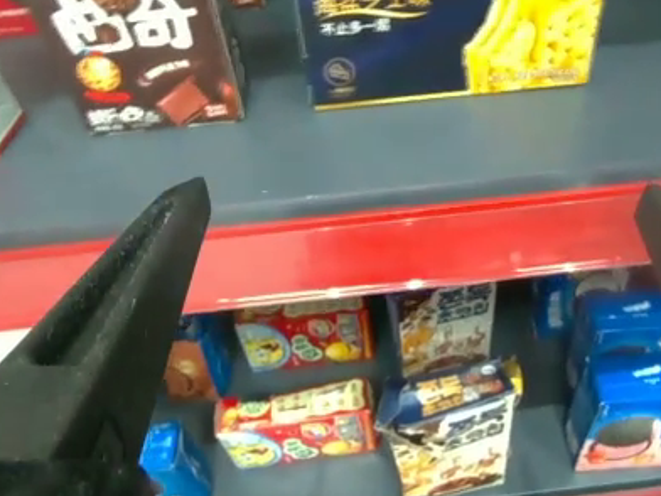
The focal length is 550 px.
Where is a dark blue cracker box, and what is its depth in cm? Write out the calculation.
Position in the image: (447, 14)
Edge pixels: (299, 15), (601, 15)
Apparent span = 601 - 299 = 302 px
Actual span ~ 15.2 cm
Depth = focal length * actual span / apparent span = 550 * 15.2 / 302 = 27.7 cm
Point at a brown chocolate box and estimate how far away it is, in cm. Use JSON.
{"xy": [118, 22], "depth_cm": 24.3}
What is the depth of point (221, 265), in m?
0.24
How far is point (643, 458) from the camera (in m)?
0.52
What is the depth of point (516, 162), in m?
0.26
